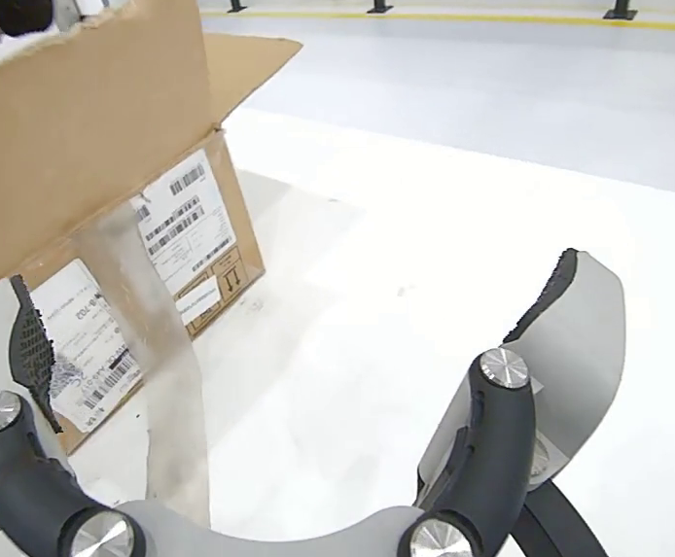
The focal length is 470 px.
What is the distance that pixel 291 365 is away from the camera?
38.4cm

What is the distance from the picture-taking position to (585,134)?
5.512 feet

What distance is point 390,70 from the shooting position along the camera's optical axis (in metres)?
2.286

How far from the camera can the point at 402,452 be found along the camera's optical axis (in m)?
0.328

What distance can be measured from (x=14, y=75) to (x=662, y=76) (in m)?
2.293

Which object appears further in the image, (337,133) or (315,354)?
(337,133)

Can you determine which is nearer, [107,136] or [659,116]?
[107,136]

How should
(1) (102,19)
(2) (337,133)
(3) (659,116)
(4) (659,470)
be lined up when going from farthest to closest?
(3) (659,116)
(2) (337,133)
(4) (659,470)
(1) (102,19)

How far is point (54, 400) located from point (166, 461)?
9.1 cm

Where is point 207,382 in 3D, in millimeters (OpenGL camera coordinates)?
(-113, -87, -382)

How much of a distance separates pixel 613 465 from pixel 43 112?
39.4 centimetres

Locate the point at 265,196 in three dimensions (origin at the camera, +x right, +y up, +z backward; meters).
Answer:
(-0.096, 0.093, -0.547)

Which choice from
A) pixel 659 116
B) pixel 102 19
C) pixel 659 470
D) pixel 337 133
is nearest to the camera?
pixel 102 19

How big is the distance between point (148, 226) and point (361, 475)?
0.738 feet

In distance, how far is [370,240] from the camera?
0.471 m

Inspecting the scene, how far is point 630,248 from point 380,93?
188.5cm

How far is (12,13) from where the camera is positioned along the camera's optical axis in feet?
0.809

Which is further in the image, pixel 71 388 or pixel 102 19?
pixel 71 388

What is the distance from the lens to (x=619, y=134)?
1.648 m

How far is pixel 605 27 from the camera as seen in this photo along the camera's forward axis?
2.219m

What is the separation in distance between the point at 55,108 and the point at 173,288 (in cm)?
16.9

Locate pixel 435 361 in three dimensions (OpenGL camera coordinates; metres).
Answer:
(0.067, -0.064, -0.372)

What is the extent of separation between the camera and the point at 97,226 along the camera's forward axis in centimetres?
29.2
